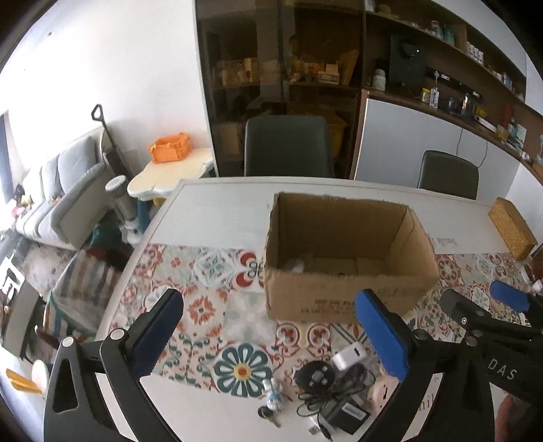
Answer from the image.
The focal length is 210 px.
<question>Measured from the camera, is the orange crate @ (169, 148) farther than the open cardboard box @ (349, 292)?</question>
<answer>yes</answer>
<question>The white plug @ (349, 355) and pixel (341, 76): which is further from the camera? Reply in plain English.</question>
<answer>Pixel (341, 76).</answer>
<question>the black round disc @ (316, 373) or pixel (311, 60) nearer to camera
Reply in plain English.</question>
<answer>It's the black round disc @ (316, 373).</answer>
<question>Of the two, pixel (235, 355) and pixel (209, 95), which is closest to the camera? Reply in plain English.</question>
<answer>Pixel (235, 355) is nearer the lens.</answer>
<question>Tell me the distance from the viewpoint to the small blue-white figurine @ (273, 394). Measure in metres. Reply in plain English.</question>
<answer>It's about 0.223 metres away.</answer>
<question>Depth difference? pixel (416, 121) vs. pixel (212, 400). Measure in metres. Reply in plain English.</question>
<answer>Roughly 0.537 metres farther from the camera.</answer>
